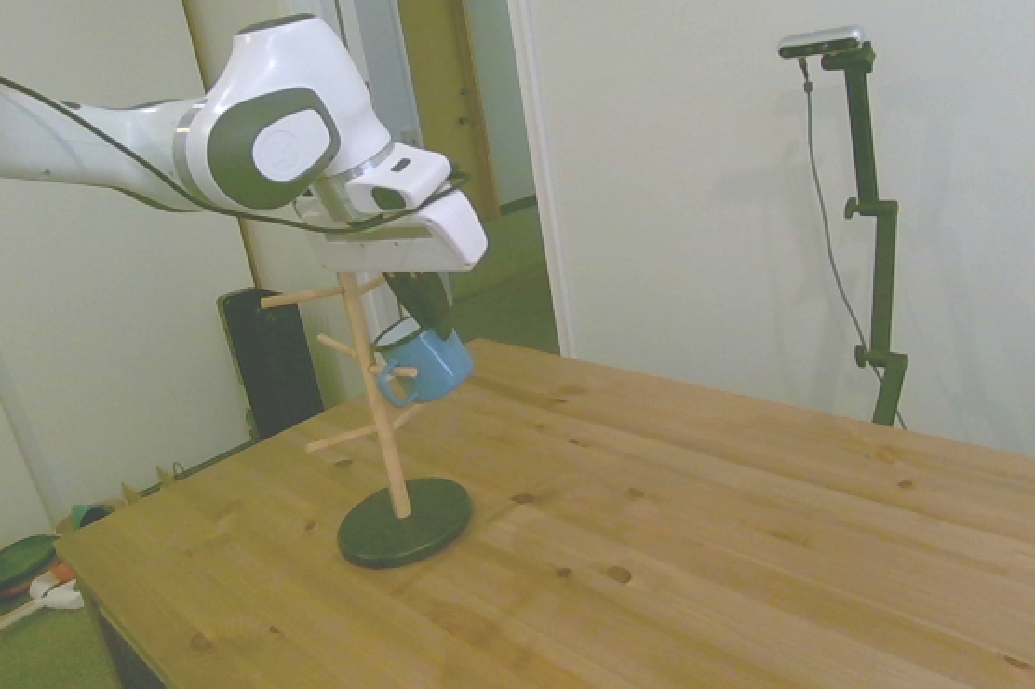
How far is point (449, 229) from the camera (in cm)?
66.0
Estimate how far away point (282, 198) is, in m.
0.579
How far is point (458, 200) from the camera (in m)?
0.675
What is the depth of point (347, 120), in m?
0.631
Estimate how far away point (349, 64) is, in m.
0.632
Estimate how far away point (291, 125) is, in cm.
57.1
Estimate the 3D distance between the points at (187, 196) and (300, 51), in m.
0.148
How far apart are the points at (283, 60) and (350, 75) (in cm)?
5.9
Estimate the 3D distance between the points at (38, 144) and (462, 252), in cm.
32.6
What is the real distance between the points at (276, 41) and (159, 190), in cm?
15.8
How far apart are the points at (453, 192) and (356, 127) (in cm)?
10.1
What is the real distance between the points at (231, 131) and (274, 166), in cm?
3.9
